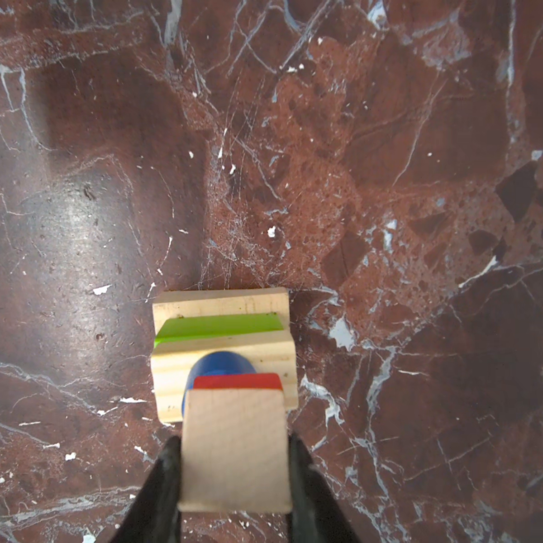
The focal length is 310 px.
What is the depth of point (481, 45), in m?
0.170
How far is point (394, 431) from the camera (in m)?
0.212
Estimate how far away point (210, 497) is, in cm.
8.0
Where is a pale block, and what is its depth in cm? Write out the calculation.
Pixel: (236, 440)
Edges: (181, 449), (288, 451)
Size in the image = sqrt((288 - 181)^2 + (451 - 449)^2) = 107 px
True size: about 3.0 cm
Distance from the camera = focal length * true size / size in the image = 310 * 3.0 / 107 = 8.7 cm
